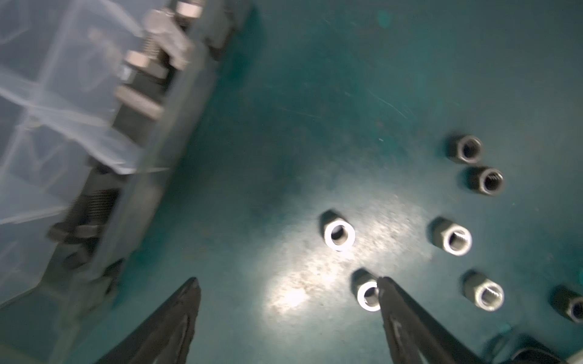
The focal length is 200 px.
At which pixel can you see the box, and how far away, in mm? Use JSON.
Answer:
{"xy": [148, 195], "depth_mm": 148}

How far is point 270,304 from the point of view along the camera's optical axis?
18.0 centimetres

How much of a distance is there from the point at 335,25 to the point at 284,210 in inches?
5.87

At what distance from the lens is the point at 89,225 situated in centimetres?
15.1

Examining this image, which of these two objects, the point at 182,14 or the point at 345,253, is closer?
the point at 182,14

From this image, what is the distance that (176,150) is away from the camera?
0.512 ft

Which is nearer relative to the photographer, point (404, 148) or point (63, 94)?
point (63, 94)

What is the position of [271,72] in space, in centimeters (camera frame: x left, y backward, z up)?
(1.3, -16.9, 8.0)

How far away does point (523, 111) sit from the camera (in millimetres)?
173

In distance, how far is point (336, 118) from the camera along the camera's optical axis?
0.564 ft

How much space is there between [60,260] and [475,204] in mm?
361

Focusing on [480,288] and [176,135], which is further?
[480,288]

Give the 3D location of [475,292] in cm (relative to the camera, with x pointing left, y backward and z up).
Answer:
(-15.7, -17.1, -9.1)

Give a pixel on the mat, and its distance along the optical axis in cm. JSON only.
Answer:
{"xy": [315, 94], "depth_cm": 17.1}

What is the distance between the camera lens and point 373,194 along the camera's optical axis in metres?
0.176

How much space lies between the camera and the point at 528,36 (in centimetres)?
17.0

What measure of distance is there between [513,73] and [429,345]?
0.734ft

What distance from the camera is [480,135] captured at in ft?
0.572

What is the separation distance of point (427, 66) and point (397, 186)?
0.096 m
